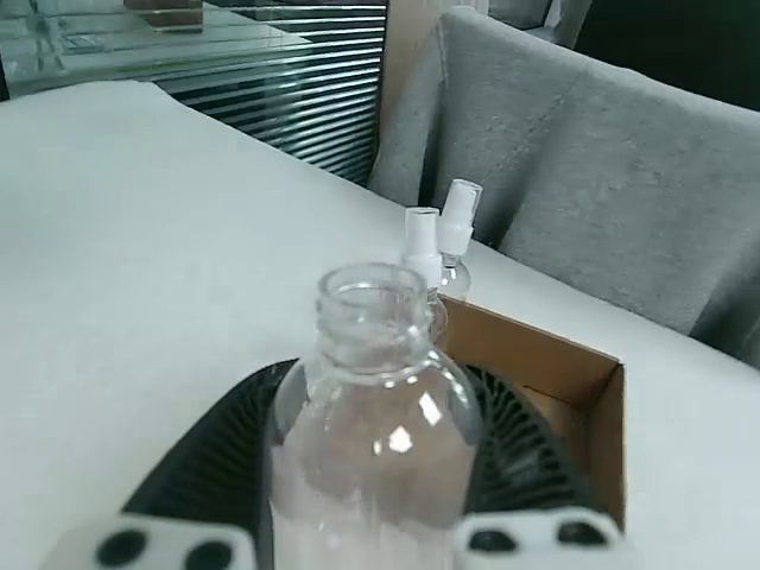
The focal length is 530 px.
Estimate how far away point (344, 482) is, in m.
0.110
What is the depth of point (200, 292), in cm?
41.5
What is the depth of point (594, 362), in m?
0.368
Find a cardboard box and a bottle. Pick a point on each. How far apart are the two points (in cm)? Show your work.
Cardboard box: at (574, 382), depth ~ 38.3 cm
Bottle: at (455, 226), depth ~ 30.9 cm
Difference across the image ~ 13.9 cm
Depth difference = 38.3 - 30.9 = 7.4 cm
Distance = sqrt(difference across the image**2 + depth difference**2) = sqrt(13.9**2 + 7.4**2) = 15.7 cm
